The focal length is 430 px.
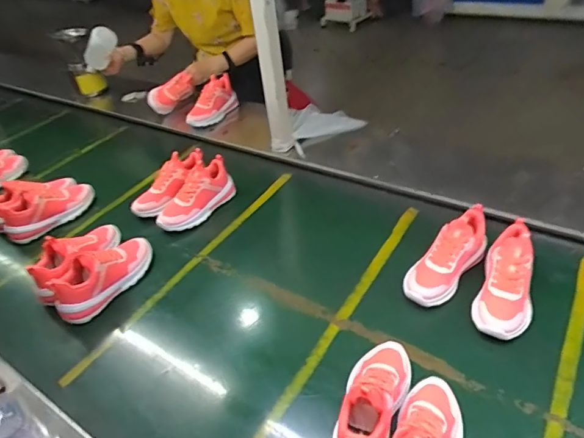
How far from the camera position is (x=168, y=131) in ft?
4.409

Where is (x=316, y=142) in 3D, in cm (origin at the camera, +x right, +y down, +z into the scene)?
(6.9, -21.8, 123.1)

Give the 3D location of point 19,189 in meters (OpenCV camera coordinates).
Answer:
(-0.645, -0.070, 1.027)

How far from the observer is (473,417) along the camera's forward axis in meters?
0.631

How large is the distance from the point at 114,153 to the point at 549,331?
1.314 m

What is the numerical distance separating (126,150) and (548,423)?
1342mm

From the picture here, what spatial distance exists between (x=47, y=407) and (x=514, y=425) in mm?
687

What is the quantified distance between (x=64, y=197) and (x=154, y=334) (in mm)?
436

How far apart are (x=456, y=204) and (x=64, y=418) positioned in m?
0.872

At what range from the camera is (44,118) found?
1621 millimetres

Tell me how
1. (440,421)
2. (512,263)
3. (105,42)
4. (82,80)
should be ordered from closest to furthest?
1. (440,421)
2. (512,263)
3. (105,42)
4. (82,80)

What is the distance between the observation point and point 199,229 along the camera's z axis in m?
1.005

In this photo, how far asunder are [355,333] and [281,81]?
0.668 metres

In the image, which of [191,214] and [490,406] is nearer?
[490,406]

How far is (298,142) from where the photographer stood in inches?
47.93

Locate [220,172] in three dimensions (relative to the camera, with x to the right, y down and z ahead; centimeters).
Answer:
(-17.4, -11.4, 105.6)

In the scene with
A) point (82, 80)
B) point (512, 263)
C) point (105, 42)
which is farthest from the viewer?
point (82, 80)

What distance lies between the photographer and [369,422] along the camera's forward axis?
589 millimetres

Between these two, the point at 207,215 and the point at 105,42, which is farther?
the point at 105,42

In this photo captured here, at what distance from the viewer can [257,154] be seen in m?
1.181

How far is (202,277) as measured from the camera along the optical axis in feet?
2.952

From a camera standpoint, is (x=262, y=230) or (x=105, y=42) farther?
(x=105, y=42)

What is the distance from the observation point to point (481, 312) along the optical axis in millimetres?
724
